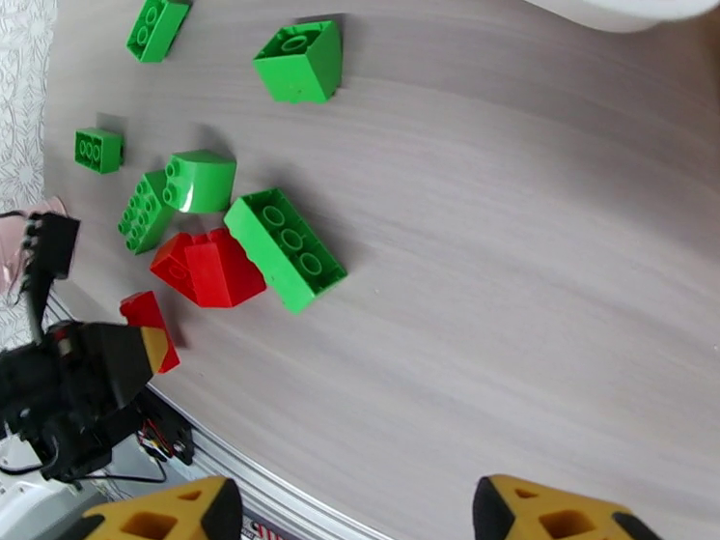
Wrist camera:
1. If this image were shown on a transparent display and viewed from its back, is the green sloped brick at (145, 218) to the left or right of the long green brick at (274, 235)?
right
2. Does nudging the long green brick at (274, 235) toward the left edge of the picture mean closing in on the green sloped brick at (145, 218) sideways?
yes
